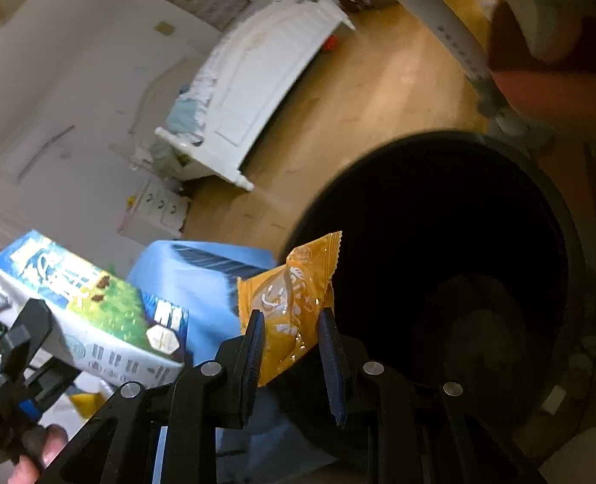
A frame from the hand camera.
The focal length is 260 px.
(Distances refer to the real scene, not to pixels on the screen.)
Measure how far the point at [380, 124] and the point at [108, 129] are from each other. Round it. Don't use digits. Three hundred thirty-three centimetres
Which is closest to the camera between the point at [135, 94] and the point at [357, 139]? The point at [357, 139]
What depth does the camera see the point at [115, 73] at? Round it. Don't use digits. Two hundred forty-one centimetres
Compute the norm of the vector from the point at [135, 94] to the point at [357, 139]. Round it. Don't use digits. Three hundred twenty-seven centimetres
